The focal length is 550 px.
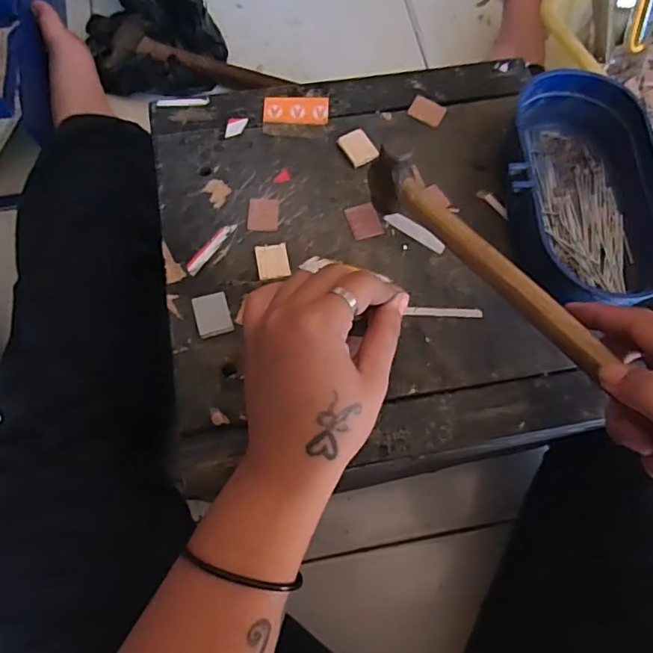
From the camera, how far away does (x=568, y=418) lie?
0.317 m

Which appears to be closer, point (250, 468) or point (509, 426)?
point (250, 468)

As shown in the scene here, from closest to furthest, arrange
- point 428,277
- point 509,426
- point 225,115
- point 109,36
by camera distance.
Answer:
point 509,426 < point 428,277 < point 225,115 < point 109,36

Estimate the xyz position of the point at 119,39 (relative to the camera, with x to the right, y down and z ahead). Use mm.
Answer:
(-243, -337, 642)

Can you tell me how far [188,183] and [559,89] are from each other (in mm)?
253

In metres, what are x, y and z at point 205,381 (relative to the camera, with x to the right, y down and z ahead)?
(-0.069, 0.031, 0.312)

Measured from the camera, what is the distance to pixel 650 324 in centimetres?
24.9

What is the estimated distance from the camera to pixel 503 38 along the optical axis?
25.18 inches

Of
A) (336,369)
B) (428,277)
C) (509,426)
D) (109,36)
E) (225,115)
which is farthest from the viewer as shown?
(109,36)

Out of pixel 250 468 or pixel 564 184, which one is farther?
pixel 564 184

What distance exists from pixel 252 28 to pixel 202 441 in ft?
1.941

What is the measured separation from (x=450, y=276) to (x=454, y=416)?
0.090m

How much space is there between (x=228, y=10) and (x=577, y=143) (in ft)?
1.705

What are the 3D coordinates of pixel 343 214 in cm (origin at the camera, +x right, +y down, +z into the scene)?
(1.1, -7.3, 35.8)

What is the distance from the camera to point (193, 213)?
1.163 ft

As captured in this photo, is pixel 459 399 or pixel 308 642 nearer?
pixel 459 399

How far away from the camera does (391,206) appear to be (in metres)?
0.330

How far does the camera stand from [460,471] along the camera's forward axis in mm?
703

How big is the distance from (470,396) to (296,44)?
0.554 metres

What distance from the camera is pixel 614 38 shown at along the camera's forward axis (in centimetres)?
57.1

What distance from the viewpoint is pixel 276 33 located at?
0.692m

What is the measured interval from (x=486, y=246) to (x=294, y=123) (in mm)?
172

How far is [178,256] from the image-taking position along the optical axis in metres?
0.341
